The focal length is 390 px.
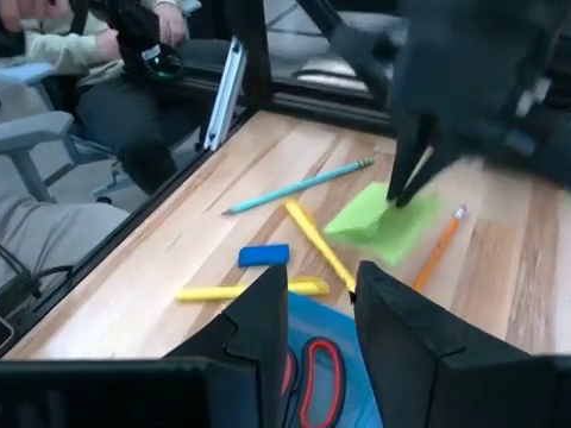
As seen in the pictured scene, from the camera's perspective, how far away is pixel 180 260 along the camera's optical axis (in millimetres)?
389

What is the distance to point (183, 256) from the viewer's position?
394 millimetres

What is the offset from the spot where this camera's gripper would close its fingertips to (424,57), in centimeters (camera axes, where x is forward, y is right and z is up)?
(9.0, 6.2, 10.0)

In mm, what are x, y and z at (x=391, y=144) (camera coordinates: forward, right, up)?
(515, 143, 93)

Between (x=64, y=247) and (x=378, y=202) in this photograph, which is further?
(x=64, y=247)

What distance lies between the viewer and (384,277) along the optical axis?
0.094 meters

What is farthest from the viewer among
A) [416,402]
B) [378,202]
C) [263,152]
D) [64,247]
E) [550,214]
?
[64,247]

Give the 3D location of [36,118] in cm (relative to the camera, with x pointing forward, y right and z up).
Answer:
(82.4, -54.3, 20.9)

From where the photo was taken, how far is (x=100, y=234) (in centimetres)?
67.8

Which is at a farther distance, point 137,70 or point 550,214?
point 137,70

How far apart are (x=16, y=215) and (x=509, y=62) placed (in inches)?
32.57

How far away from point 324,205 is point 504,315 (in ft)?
0.674

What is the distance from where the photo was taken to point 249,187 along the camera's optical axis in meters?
0.466

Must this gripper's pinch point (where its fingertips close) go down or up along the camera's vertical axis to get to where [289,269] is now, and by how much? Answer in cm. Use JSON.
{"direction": "down", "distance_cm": 3.5}

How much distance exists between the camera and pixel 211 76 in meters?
0.642

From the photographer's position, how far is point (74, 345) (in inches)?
12.91

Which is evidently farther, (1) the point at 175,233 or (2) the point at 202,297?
(1) the point at 175,233

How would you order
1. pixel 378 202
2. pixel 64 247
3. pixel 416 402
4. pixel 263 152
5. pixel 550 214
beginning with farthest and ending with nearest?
pixel 64 247 > pixel 263 152 > pixel 550 214 > pixel 378 202 > pixel 416 402

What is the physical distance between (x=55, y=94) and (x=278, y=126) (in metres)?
0.901

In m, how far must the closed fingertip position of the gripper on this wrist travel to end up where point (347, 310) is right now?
0.239

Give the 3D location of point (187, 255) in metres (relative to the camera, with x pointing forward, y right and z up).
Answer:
(0.395, -0.101, -0.042)

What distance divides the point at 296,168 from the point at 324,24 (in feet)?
0.572

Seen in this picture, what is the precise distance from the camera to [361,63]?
271 millimetres

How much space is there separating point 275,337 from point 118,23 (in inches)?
27.37

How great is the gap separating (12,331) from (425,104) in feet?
1.210

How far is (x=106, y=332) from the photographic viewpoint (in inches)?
13.16

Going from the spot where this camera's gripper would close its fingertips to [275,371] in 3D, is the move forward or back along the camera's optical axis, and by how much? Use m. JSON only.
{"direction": "back", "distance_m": 0.030}
